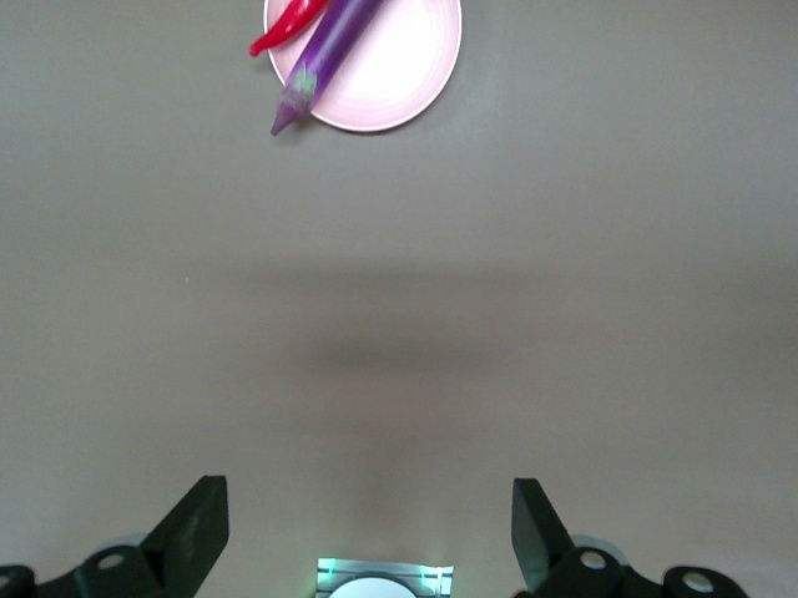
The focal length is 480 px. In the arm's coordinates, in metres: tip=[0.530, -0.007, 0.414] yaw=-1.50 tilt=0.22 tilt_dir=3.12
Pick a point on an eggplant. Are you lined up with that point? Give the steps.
Eggplant: pixel (328, 51)
Where the gripper would land: (400, 248)
Gap right in the picture ≈ -0.063 m
Gap up in the picture ≈ 0.202 m
Picture right, in the arm's axes = (cos(yaw), sin(yaw)) = (cos(-1.50), sin(-1.50)) = (0.071, -0.997)
Picture up, in the arm's axes = (-sin(yaw), cos(yaw)) = (0.997, 0.071)
Move = gap right · picture right + gap up · picture up = -0.063 · (0.071, -0.997) + 0.202 · (0.997, 0.071) = (0.197, 0.077) m
New position = tip + move = (0.530, -0.007) + (0.197, 0.077) = (0.727, 0.070) m
Distance to move = √(0.197² + 0.077²) = 0.212 m
Lined up (within 0.02 m)? 0.212 ≥ 0.02, so no
